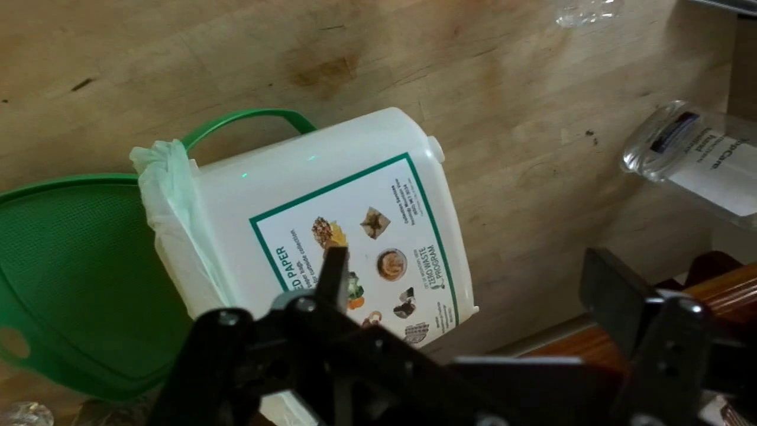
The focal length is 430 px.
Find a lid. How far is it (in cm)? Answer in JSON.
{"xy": [88, 272], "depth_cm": 45.4}
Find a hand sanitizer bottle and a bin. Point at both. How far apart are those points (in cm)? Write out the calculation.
Hand sanitizer bottle: at (704, 160), depth ≈ 46.2 cm
Bin: at (307, 160), depth ≈ 31.0 cm
Offset in the image plane ≈ 39.6 cm
Depth offset = 46.2 - 31.0 = 15.2 cm
Total distance = √(offset in the image plane² + depth offset²) = √(39.6² + 15.2²) = 42.4 cm
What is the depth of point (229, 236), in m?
0.294
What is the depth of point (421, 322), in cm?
36.9
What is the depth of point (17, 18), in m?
0.363
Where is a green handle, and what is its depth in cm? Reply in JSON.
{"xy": [255, 112], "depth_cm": 37.6}
